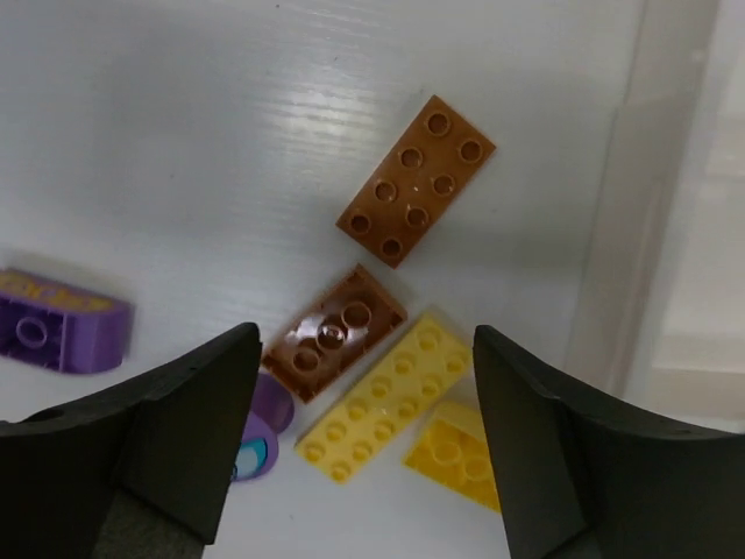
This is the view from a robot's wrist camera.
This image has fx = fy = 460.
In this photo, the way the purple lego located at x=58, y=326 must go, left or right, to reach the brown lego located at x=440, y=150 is right.
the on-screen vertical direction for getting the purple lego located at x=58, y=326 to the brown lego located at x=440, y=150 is up
